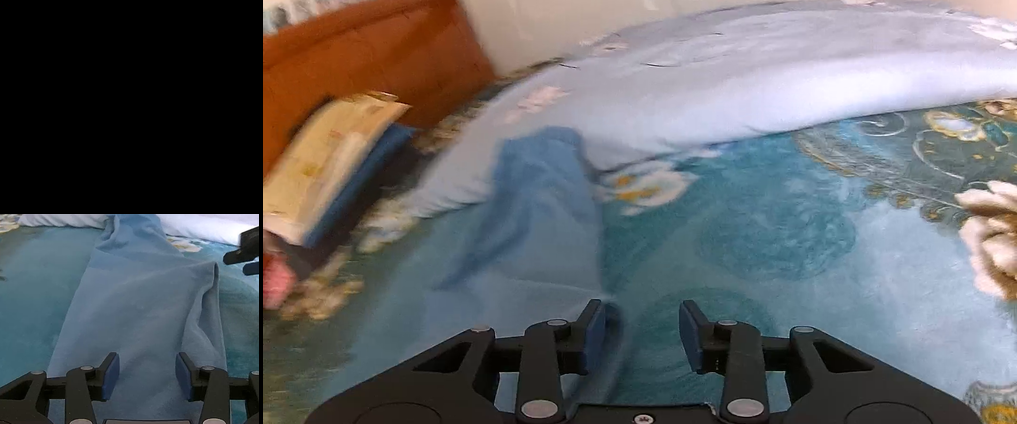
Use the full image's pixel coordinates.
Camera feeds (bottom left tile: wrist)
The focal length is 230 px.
I'm trying to figure out if the spot at pixel (75, 352) or the spot at pixel (159, 269) is closer to the camera. Which? Tell me briefly.
Answer:
Pretty sure it's the spot at pixel (75, 352).
Please compute the straight-line distance between the spot at pixel (233, 234) and the spot at pixel (75, 352). Tell me briefly.
Answer:
It comes to 52 centimeters.
farther from camera: the spot at pixel (245, 283) than the spot at pixel (149, 304)? Answer yes or no.
Answer:
yes
If I'm looking through this camera, how far away is the spot at pixel (100, 384)? Tell me briefly.
Answer:
Around 10 centimeters.
From this vantage point, how far off is the spot at pixel (233, 234)? Tell me briefly.
Answer:
51 centimeters.
